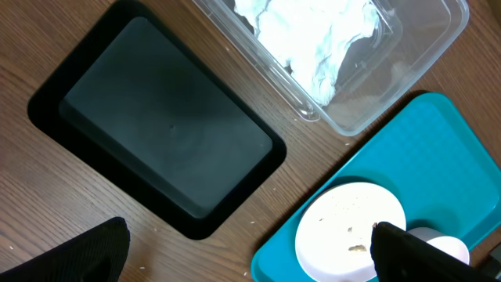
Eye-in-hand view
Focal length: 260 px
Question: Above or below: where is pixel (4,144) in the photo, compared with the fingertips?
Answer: above

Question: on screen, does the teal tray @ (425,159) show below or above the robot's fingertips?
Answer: above

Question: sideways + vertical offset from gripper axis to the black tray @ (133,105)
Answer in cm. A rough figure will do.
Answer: 16 cm to the left, 3 cm down

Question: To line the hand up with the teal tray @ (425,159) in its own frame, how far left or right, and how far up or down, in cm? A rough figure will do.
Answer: 29 cm to the right, 14 cm down

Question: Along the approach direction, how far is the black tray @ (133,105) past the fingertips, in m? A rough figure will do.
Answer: about 0.25 m

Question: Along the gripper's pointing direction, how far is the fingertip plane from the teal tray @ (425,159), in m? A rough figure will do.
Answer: about 0.29 m

